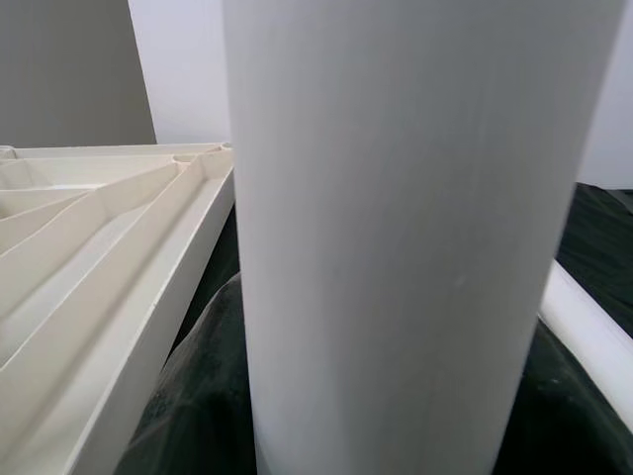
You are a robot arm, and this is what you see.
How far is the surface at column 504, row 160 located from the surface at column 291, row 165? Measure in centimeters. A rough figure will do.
3 cm.
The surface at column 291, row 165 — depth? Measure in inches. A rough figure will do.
2 in.
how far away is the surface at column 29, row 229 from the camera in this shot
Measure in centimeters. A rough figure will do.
28 cm.
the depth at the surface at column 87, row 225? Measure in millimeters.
319 mm.
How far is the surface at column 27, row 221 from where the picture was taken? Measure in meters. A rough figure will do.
0.27 m.
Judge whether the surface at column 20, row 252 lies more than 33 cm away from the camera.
No.
